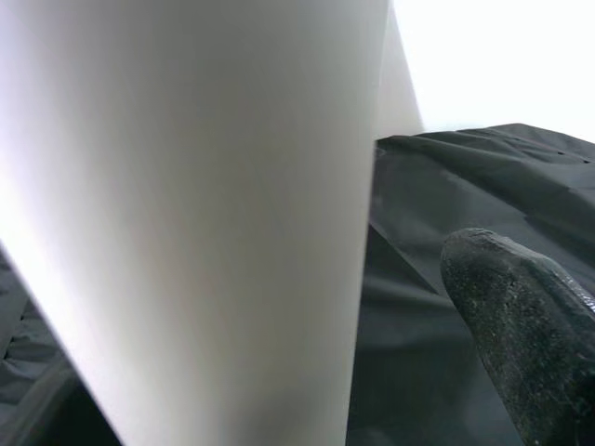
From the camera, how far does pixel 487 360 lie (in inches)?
3.04

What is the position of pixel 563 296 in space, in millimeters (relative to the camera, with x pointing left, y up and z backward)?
(-44, -12, -64)

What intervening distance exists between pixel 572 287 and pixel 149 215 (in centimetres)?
8.8

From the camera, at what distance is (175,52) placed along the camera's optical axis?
0.088 metres

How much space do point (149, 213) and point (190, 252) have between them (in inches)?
0.53

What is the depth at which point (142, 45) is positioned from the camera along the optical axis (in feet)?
0.282

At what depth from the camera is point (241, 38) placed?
0.100 m

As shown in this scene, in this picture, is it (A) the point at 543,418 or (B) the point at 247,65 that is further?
(B) the point at 247,65

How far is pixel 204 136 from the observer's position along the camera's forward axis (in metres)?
0.092

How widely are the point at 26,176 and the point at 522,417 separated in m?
0.127

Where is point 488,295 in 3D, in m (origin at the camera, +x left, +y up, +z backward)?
(-0.038, -0.015, -0.077)

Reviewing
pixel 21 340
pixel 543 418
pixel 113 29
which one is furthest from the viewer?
pixel 21 340

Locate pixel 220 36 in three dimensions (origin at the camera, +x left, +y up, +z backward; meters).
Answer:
(0.021, 0.048, -0.095)

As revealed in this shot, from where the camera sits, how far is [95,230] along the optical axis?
9.2 centimetres

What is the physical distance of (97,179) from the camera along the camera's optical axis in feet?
0.297

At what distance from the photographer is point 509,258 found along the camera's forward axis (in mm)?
76

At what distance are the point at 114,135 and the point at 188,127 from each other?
0.017 meters

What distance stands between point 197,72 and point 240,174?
0.088 feet

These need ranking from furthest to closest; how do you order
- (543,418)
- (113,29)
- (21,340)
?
(21,340) → (113,29) → (543,418)

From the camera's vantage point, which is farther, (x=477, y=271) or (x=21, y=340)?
(x=21, y=340)

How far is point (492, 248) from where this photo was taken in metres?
0.080
